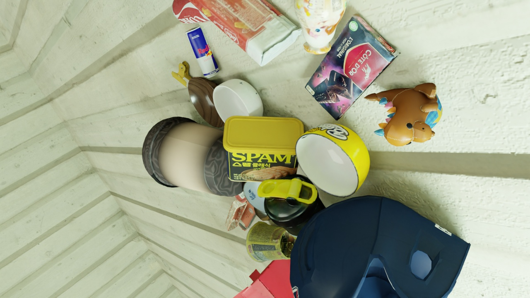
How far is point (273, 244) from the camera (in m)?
0.869
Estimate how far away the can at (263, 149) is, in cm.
67.9
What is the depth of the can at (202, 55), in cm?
73.0
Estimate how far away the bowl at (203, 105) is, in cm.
80.5
